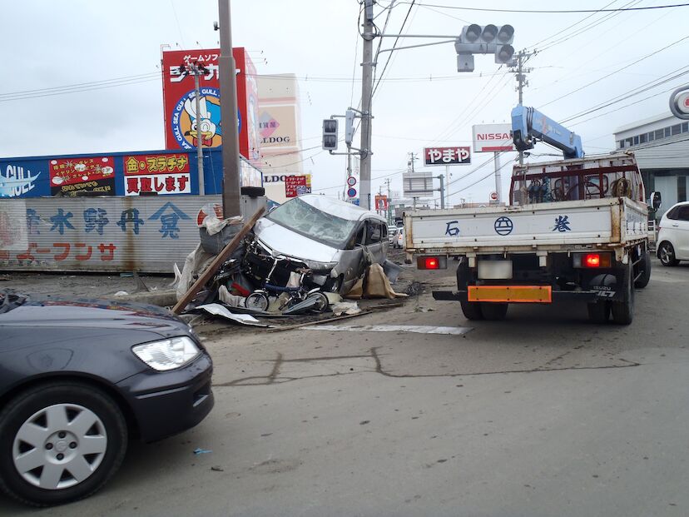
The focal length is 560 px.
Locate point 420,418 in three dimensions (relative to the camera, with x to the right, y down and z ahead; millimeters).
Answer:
(602, 1262, 4441)

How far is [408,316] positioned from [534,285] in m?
2.89

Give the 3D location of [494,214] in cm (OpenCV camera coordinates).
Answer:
(185, -54, 692)

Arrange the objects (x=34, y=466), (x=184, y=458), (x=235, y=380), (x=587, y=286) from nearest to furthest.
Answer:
1. (x=34, y=466)
2. (x=184, y=458)
3. (x=235, y=380)
4. (x=587, y=286)

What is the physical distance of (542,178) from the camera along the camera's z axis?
35.0ft

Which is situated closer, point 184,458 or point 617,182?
point 184,458

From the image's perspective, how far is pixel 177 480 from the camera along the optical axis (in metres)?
3.48

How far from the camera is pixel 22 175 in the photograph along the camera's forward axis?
19.5 m

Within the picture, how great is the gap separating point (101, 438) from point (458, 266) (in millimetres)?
5488

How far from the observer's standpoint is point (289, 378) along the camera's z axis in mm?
5840

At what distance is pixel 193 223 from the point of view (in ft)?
48.9

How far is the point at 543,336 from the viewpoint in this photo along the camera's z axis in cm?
739

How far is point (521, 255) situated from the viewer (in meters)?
7.14

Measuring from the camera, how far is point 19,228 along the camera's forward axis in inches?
601

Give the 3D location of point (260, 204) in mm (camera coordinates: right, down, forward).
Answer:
(-2465, -1579, 16406)

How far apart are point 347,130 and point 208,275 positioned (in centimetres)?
980

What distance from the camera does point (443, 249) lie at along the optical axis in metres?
7.23

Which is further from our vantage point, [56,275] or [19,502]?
[56,275]

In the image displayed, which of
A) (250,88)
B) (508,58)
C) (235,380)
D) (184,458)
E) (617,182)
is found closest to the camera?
(184,458)

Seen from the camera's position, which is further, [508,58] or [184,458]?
[508,58]

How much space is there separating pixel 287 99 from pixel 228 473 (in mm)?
62346

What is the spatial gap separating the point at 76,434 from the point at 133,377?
0.42 meters

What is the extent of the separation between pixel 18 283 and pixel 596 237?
43.4 feet
